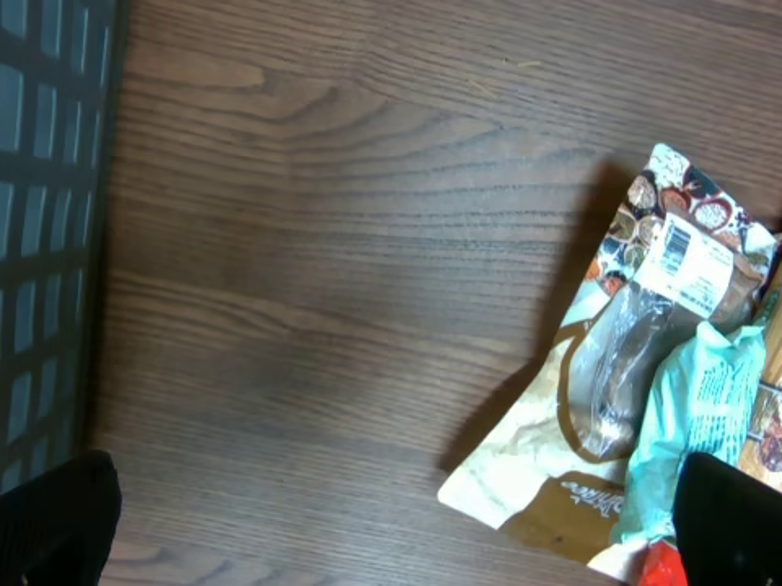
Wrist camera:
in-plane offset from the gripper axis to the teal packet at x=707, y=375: Right by 15.9 cm, then down by 7.9 cm
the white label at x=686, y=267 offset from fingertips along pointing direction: 17.7 cm
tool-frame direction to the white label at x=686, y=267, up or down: Down
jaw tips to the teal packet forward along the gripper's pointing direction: 14.8 cm
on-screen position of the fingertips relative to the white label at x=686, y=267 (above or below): Below
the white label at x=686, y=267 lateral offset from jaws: Right by 15.1 cm
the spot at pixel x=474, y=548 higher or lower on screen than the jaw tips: Lower
